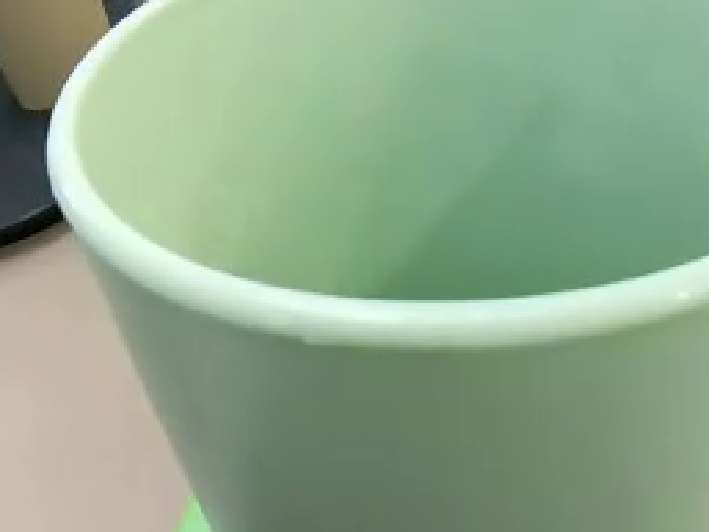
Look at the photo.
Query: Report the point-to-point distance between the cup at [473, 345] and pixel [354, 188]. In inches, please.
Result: 2.6
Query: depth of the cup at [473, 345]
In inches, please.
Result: 2.4
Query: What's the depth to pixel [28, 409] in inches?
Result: 13.6
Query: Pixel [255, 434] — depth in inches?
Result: 2.9
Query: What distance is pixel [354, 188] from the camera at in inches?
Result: 4.9
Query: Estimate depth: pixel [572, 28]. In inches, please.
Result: 4.4
